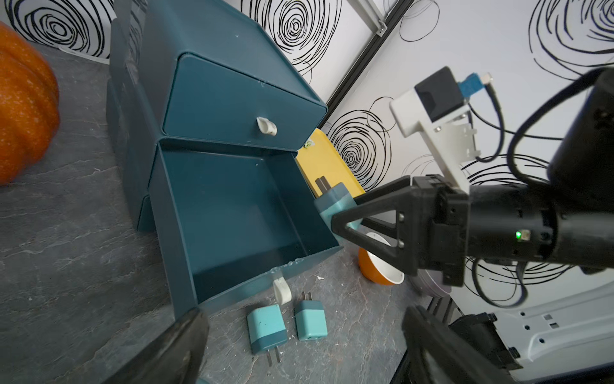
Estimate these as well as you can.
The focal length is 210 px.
For point (x=488, y=287) and point (x=189, y=20), which is farther from the camera? Answer in a sentence. When point (x=488, y=287) and point (x=189, y=20) are compared by camera distance, the farther is point (x=488, y=287).
depth of point (x=410, y=74)
Answer in a sentence. Relative to the camera, point (x=410, y=74) sits at a depth of 0.720 m.
is point (x=124, y=274) further away than 0.1 m from cam Yes
I'd like the distance from the camera to point (x=466, y=31). Answer in a sentence. The camera is separated from point (x=466, y=31) by 0.617 m.
How much further from the lens than point (x=342, y=283) is point (x=341, y=41)? Answer in a sentence. Point (x=341, y=41) sits deeper in the scene than point (x=342, y=283), by 0.295 m.
What's the as-the-crow-flies distance from point (x=466, y=31) to point (x=342, y=283)? Answer in a sentence. distance from point (x=466, y=31) to point (x=342, y=283) is roughly 0.744 m
